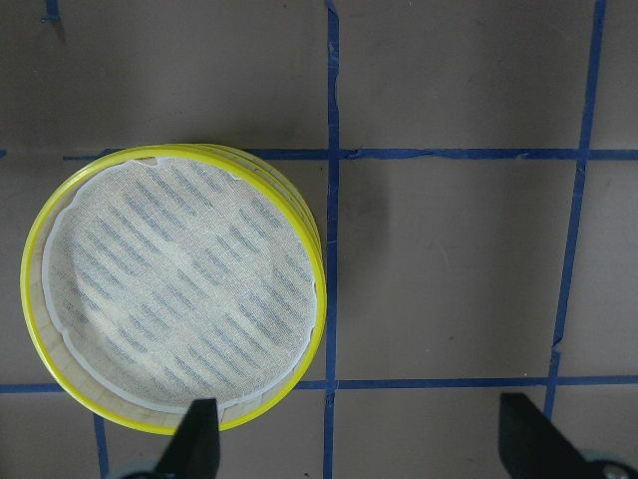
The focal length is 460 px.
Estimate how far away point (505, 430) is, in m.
0.141
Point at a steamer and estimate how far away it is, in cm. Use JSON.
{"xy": [173, 328], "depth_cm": 37.3}
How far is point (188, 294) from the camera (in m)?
0.367
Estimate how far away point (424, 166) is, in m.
0.435
